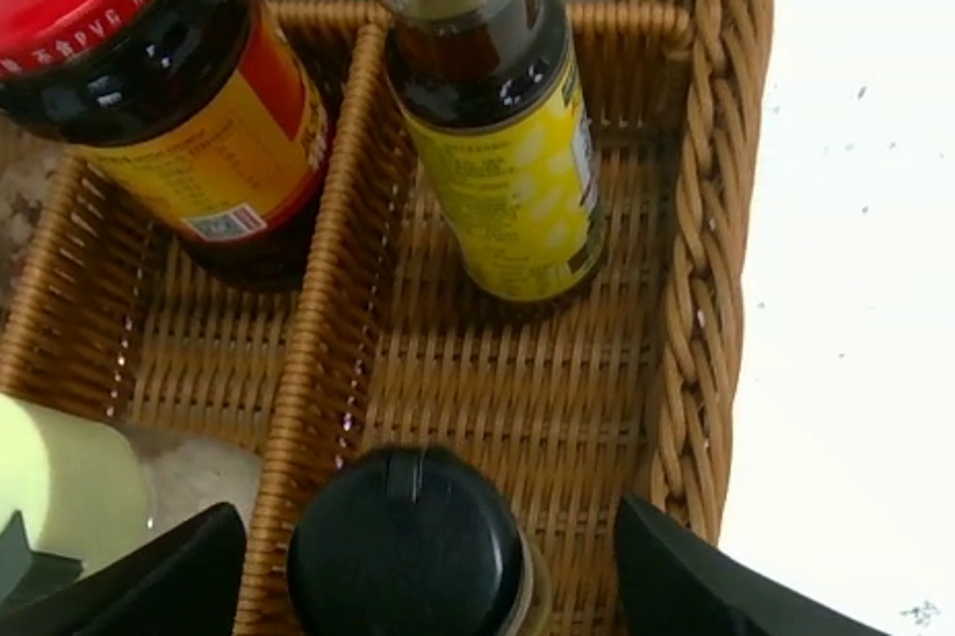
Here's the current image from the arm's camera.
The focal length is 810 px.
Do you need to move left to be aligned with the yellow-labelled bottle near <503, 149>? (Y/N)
N
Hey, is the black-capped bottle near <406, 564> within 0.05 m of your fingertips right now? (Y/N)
Y
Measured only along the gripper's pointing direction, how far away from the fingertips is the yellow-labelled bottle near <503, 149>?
Something like 63 mm.
